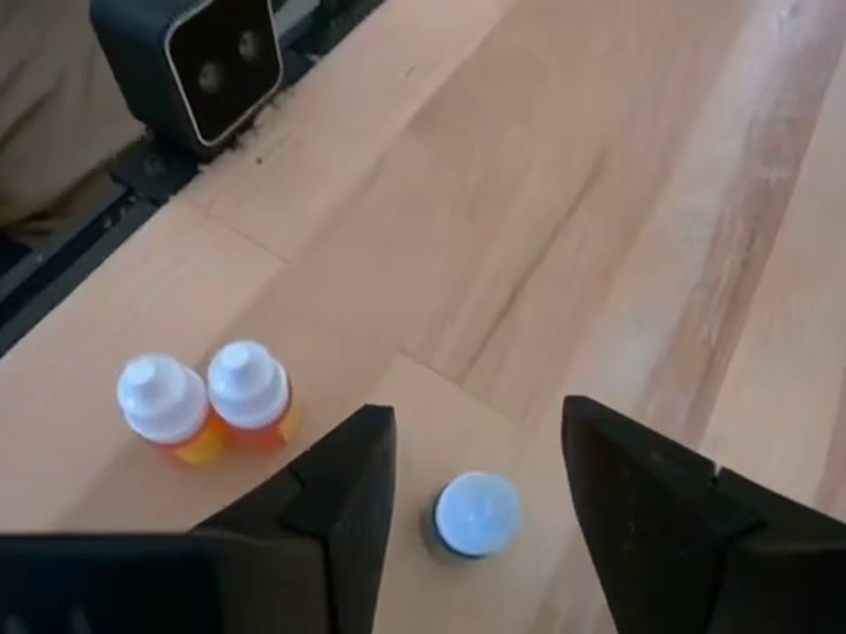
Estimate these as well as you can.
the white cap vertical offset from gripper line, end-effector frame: 0.024 metres down
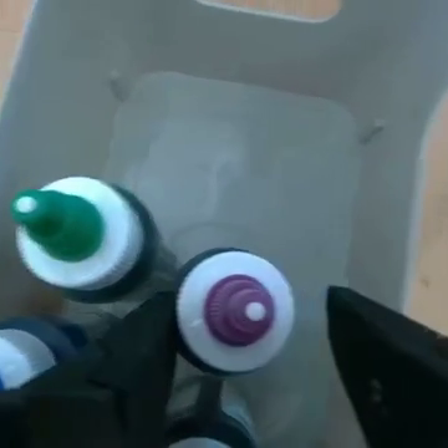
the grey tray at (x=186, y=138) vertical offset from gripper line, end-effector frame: 0.029 metres up
